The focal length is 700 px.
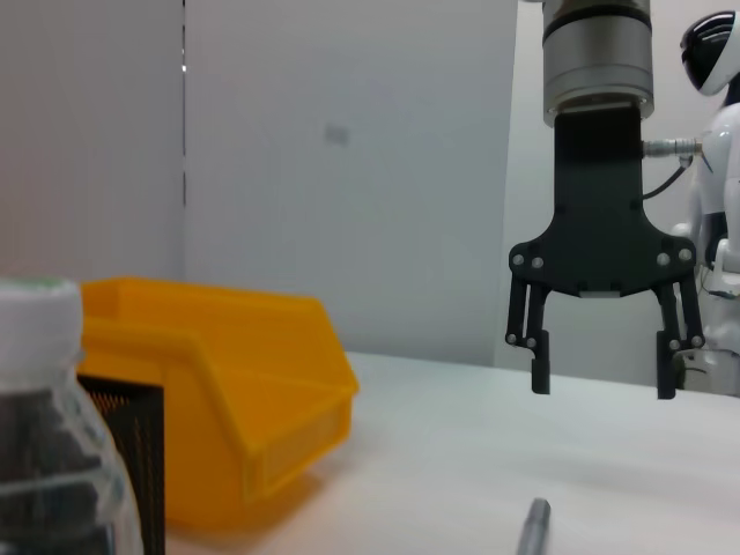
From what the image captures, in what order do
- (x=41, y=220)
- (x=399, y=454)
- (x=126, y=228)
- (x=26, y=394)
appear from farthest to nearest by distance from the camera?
(x=126, y=228), (x=41, y=220), (x=399, y=454), (x=26, y=394)

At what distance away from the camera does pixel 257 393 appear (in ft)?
1.669

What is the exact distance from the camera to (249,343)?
0.511 m

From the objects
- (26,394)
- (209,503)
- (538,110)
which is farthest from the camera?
(538,110)

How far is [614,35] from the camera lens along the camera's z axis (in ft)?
1.304

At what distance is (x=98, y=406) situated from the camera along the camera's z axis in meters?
0.332

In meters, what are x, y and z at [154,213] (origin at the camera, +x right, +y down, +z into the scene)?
(-0.239, -0.077, 0.814)

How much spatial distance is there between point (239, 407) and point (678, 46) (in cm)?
216.4

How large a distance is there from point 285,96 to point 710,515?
0.625 metres

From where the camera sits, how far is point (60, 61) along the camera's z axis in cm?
63.0

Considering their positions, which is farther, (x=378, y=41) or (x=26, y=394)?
(x=378, y=41)

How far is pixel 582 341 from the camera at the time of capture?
7.767 feet

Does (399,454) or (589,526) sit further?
(399,454)

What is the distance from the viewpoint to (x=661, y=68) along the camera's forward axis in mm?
2225

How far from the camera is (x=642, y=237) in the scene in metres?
0.404

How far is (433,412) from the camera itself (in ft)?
2.046

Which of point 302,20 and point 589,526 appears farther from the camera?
point 302,20

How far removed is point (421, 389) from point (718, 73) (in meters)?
1.613

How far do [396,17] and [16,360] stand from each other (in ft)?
2.379

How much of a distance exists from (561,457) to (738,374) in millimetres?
1381

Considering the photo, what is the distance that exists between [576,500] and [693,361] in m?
1.911

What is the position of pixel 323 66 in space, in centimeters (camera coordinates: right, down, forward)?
(-4.6, -25.1, 83.0)

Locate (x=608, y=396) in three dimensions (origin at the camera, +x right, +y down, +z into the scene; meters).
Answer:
(0.239, 0.113, 0.687)
